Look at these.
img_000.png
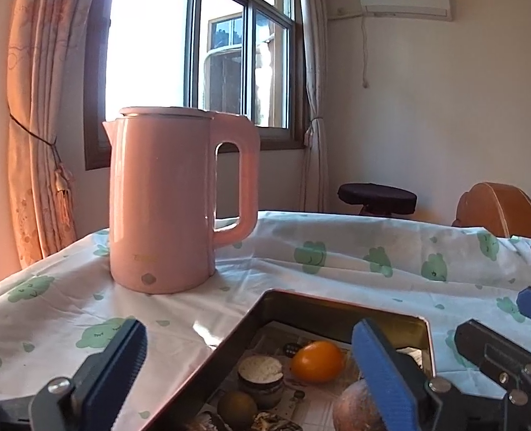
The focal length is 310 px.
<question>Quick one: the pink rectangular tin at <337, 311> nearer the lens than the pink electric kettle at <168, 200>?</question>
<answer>yes</answer>
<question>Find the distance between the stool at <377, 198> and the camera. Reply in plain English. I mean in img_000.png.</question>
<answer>From the look of it, the stool at <377, 198> is 199.9 cm from the camera.</answer>
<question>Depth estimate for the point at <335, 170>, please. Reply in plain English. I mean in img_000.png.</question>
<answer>The distance from the camera to the point at <335, 170> comes out to 263.1 cm.</answer>
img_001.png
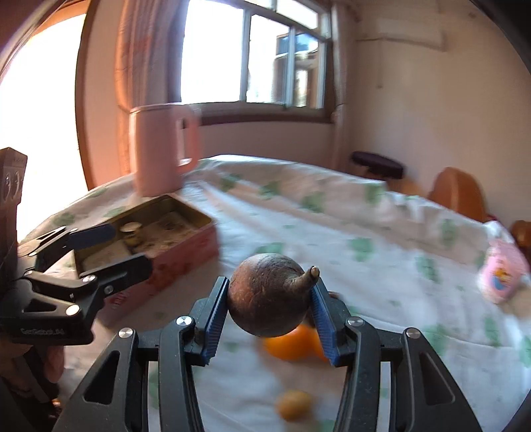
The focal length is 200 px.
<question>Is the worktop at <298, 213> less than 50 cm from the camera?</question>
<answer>yes</answer>
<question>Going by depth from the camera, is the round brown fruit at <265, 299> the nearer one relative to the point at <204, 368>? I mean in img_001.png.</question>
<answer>yes</answer>
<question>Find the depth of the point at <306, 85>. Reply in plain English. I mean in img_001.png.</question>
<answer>The distance between the lens and the point at <306, 85> is 169.4 cm.</answer>
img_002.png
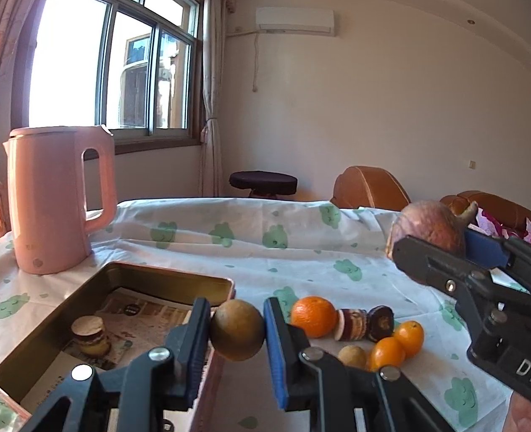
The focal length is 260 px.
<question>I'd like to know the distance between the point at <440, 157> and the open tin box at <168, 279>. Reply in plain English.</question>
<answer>The distance from the point at <440, 157> to the open tin box at <168, 279> is 289.6 cm.</answer>
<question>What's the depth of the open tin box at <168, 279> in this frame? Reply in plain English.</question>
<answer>The distance between the lens and the open tin box at <168, 279> is 25.4 cm.</answer>
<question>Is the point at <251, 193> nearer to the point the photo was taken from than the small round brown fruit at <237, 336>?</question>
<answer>no</answer>
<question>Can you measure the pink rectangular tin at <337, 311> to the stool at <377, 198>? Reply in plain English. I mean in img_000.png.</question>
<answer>The actual distance between the pink rectangular tin at <337, 311> and the stool at <377, 198> is close to 189.4 cm.</answer>
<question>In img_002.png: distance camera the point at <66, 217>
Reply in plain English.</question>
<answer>The picture puts the point at <66, 217> at a depth of 29.2 cm.</answer>
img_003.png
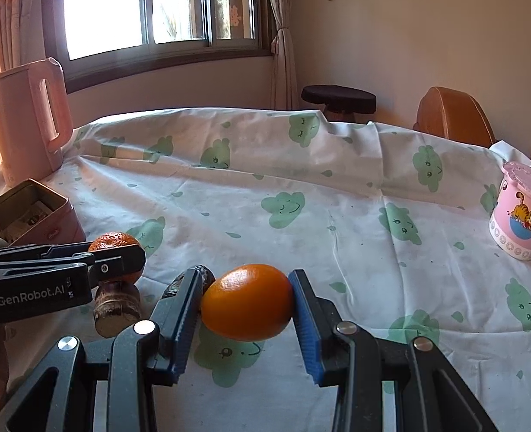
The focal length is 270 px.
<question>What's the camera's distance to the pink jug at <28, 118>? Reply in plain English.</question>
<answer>The camera is separated from the pink jug at <28, 118> by 29.1 cm.</answer>
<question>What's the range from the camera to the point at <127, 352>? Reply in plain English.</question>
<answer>The camera is separated from the point at <127, 352> by 6.0 cm.</answer>
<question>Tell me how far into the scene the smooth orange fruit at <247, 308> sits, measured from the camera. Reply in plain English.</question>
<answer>The depth at the smooth orange fruit at <247, 308> is 9.5 cm.</answer>
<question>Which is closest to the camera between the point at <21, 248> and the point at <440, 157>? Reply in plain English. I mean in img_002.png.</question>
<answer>The nearer to the camera, of the point at <21, 248> and the point at <440, 157>, is the point at <21, 248>.</answer>
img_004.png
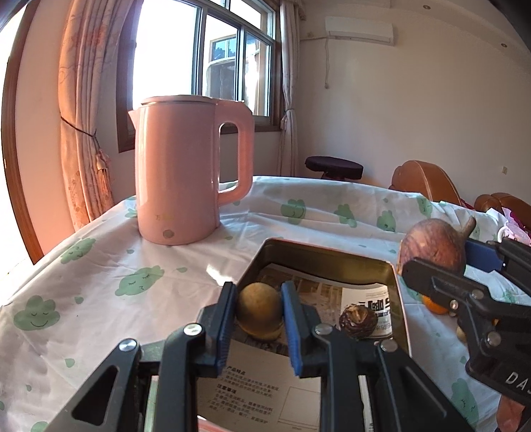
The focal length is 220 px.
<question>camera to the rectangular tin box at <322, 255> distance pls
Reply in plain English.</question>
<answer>The distance from the camera to the rectangular tin box at <322, 255> comes out to 23.6 cm.</answer>
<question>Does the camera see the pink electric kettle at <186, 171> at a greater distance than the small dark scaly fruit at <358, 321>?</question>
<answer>yes</answer>
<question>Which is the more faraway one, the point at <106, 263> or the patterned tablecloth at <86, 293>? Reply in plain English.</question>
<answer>Of the point at <106, 263> and the patterned tablecloth at <86, 293>, the one farther from the camera is the point at <106, 263>.</answer>
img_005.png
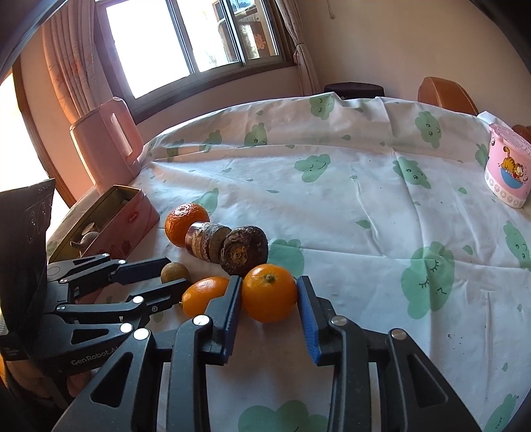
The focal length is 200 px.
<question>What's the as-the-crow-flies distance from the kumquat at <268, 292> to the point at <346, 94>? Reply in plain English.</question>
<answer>The kumquat at <268, 292> and the point at <346, 94> sit about 198.2 cm from each other.</answer>
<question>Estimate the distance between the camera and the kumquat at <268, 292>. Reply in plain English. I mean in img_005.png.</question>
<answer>The kumquat at <268, 292> sits 10.3 cm from the camera.</answer>
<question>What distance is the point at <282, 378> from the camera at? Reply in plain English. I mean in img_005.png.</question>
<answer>From the lens, the point at <282, 378> is about 9.7 cm away.</answer>
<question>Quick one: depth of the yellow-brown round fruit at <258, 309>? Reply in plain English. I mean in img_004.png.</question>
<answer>The distance between the lens and the yellow-brown round fruit at <258, 309> is 10.0 cm.</answer>
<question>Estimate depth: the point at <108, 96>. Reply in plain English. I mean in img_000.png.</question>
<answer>The point at <108, 96> is at a depth of 103.0 cm.</answer>
